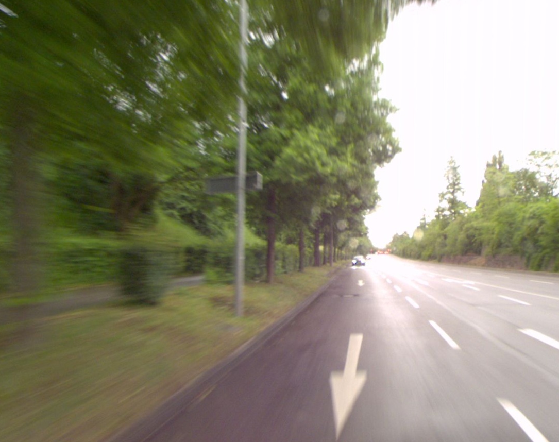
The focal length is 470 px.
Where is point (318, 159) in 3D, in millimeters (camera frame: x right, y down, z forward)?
(1250, -1704, 13418)

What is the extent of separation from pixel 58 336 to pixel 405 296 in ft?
44.8

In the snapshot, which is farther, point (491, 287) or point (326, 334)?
point (491, 287)

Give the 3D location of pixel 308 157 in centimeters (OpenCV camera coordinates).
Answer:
(96, -179, 1353)

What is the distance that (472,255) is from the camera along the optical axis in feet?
170

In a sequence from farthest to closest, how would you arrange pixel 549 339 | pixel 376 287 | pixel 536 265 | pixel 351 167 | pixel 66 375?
1. pixel 536 265
2. pixel 376 287
3. pixel 351 167
4. pixel 549 339
5. pixel 66 375

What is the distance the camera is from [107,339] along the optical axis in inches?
261

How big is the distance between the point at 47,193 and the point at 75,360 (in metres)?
13.1

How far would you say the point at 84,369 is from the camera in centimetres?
524

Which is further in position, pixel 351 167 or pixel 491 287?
pixel 491 287

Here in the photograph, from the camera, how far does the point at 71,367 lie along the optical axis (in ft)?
17.0

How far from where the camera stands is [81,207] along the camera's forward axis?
18.7m

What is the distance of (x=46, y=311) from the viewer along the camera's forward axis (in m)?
5.10

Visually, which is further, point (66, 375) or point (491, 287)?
point (491, 287)

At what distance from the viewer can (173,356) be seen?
6.53 m

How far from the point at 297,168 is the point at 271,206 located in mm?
4037

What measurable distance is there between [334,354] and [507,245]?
36.0m

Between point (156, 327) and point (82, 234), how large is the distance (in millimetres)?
11762

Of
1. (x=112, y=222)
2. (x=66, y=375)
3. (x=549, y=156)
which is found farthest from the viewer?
(x=549, y=156)

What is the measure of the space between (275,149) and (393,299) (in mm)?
6751

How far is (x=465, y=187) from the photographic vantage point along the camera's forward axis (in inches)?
2830

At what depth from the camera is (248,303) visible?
11.9 meters

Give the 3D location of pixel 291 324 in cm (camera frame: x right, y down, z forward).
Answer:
(38, 251, 1125)
